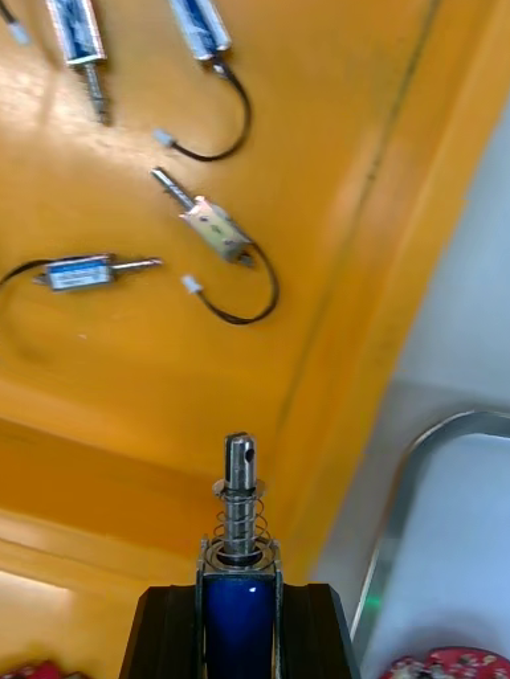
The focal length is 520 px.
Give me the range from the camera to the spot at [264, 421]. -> The camera is 27.3 centimetres from the spot at [264, 421].
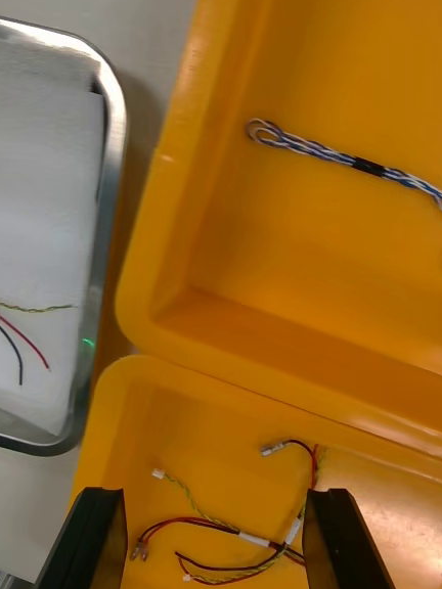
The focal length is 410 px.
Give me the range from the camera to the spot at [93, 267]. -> The camera is 23.5 centimetres from the spot at [93, 267].
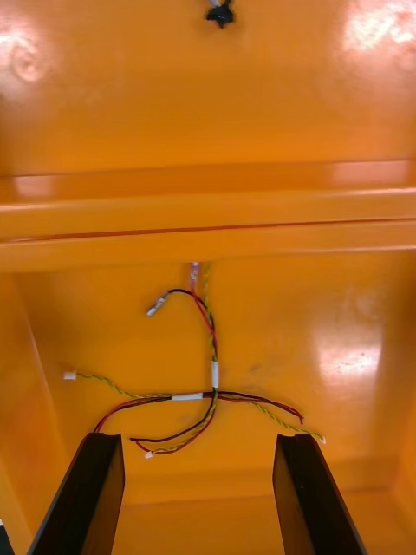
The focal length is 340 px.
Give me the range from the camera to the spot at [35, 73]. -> The camera is 17.9 centimetres from the spot at [35, 73].
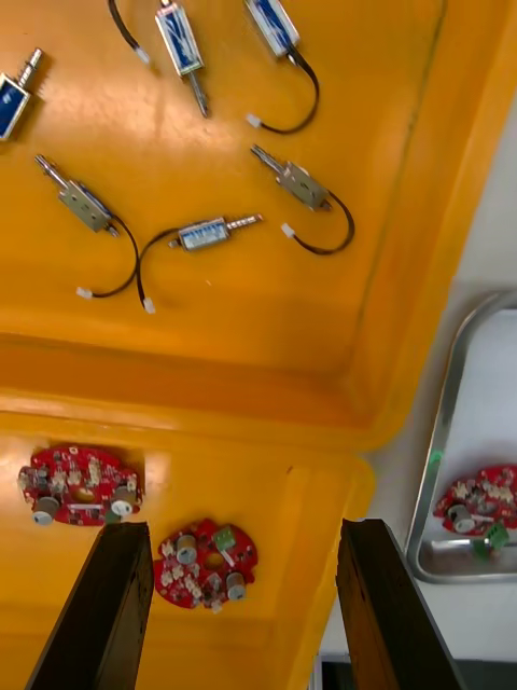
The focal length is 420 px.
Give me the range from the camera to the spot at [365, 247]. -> The camera is 28.2 centimetres from the spot at [365, 247].
